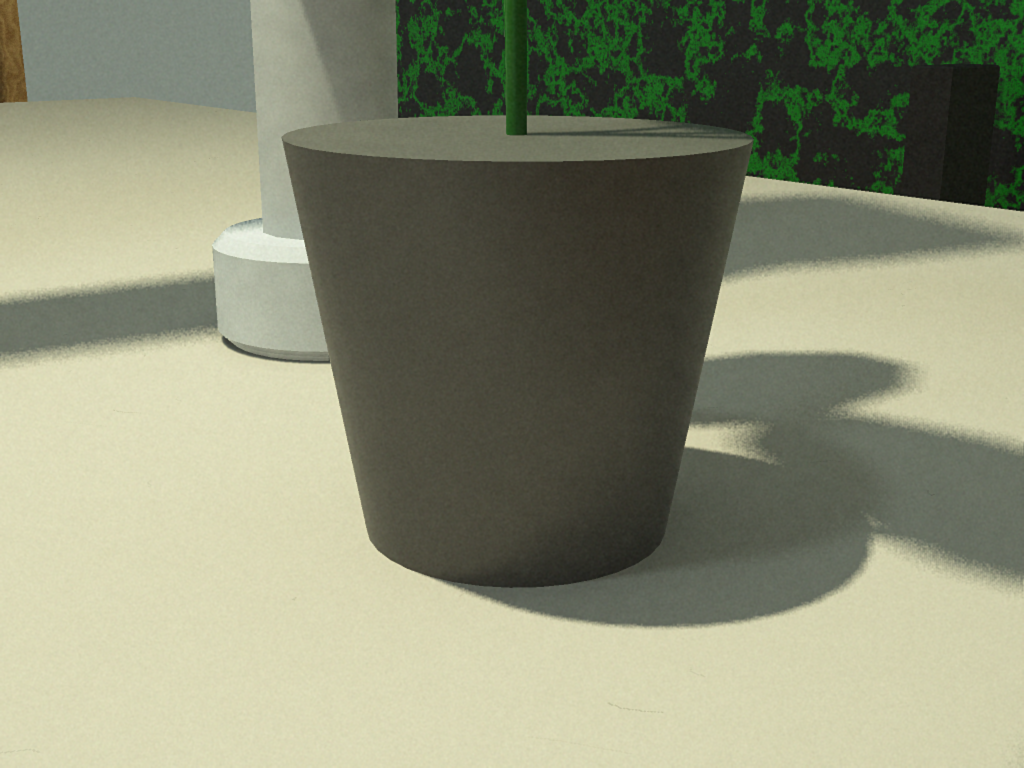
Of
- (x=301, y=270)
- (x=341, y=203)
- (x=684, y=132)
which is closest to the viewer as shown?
(x=341, y=203)

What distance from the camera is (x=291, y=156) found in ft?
0.73

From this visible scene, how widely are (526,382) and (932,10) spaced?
3.16 metres

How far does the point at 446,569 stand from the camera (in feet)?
0.76

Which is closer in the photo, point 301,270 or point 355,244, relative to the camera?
point 355,244

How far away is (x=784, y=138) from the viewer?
3493 millimetres

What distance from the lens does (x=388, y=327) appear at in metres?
0.21

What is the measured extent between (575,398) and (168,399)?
0.17m

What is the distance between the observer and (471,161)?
0.20 metres

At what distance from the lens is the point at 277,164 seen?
379 mm

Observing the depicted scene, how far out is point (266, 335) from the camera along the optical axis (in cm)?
37.7

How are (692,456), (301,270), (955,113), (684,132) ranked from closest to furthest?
1. (684,132)
2. (692,456)
3. (301,270)
4. (955,113)

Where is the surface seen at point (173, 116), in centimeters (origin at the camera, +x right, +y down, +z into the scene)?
(-33.7, -26.6, 123.9)

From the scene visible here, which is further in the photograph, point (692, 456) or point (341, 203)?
point (692, 456)

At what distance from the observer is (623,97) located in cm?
399.2

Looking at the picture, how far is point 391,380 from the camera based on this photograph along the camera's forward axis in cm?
22.0

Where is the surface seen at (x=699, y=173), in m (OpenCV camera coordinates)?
(0.031, -0.035, 0.209)

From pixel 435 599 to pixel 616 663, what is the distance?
0.04 metres

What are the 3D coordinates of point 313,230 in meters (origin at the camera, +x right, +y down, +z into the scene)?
(-0.036, -0.027, 0.223)

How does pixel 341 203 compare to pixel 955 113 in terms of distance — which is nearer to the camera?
pixel 341 203

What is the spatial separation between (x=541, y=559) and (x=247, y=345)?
0.18 metres

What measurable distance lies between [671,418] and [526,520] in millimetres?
33

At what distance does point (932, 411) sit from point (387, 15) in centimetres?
19.6
